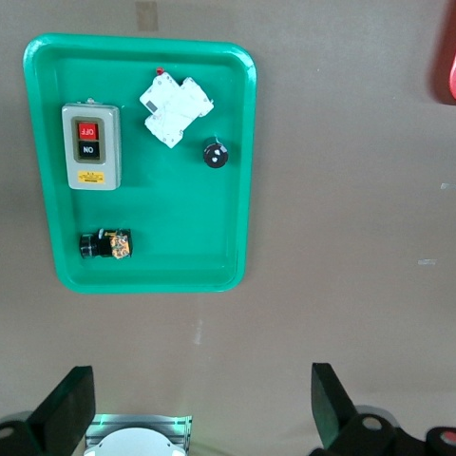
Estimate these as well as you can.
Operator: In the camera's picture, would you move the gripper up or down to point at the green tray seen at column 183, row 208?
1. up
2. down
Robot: 1
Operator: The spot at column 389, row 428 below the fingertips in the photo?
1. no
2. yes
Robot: 2
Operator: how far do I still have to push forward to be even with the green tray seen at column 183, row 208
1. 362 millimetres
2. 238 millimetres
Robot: 1
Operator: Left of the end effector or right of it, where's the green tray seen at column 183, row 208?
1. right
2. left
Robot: 2
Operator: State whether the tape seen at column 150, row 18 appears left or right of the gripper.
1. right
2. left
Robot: 2
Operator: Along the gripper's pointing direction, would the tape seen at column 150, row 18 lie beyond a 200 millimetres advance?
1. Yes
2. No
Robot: 1
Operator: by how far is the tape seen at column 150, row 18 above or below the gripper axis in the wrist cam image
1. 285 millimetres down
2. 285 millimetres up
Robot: 2
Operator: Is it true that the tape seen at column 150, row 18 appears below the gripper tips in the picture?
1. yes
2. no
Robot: 2
